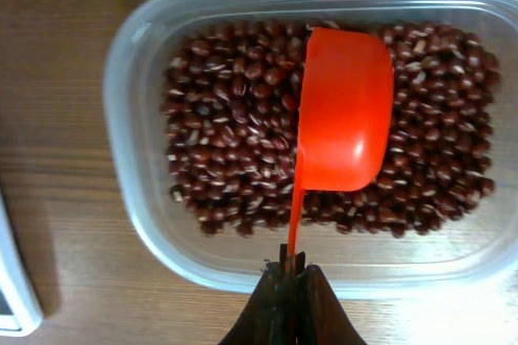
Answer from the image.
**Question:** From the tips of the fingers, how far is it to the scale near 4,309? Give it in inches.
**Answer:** 10.0 in

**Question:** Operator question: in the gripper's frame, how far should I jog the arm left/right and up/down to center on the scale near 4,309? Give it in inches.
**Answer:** 8.0 in left, then 4.7 in down

